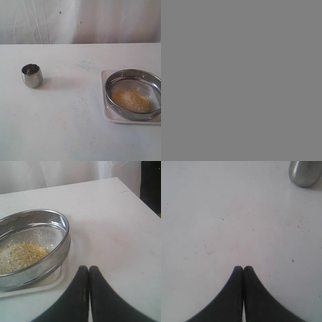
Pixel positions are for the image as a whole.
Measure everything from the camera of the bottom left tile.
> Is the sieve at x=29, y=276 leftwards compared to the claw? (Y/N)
Y
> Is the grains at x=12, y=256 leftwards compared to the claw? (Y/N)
Y
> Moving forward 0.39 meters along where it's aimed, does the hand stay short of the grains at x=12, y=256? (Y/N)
N
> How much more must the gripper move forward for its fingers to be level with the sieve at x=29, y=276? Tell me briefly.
Roughly 0.138 meters.
